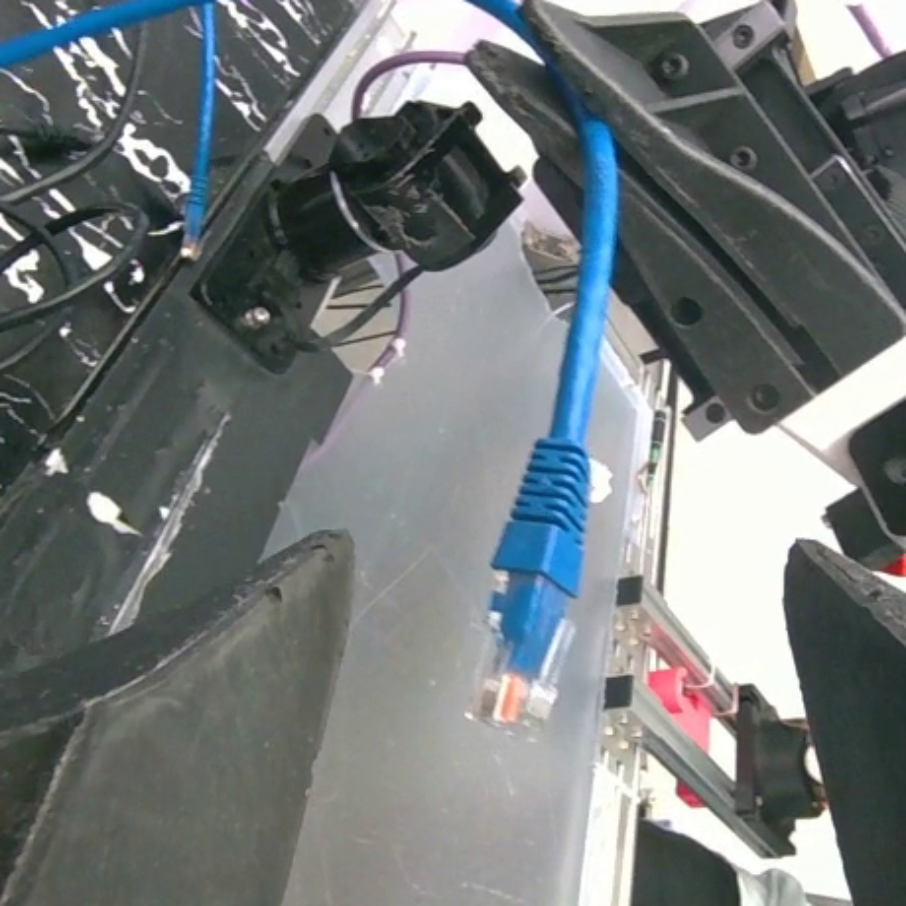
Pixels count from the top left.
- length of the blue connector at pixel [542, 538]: 41 millimetres.
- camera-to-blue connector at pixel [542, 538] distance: 121 millimetres.
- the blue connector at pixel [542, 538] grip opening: 11 millimetres.
